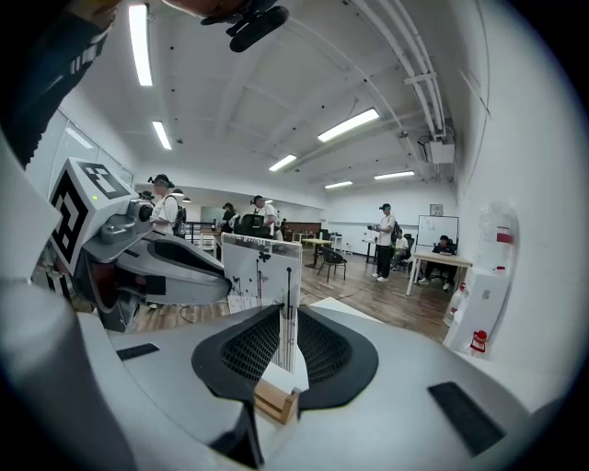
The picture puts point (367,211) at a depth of 4.90 m.
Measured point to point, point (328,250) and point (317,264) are 1.12 m apart.
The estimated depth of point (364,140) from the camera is 2.78 m.
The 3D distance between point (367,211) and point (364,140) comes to 2.75 m.
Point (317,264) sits 3.76 m from the camera.
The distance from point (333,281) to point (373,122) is 3.36 m.
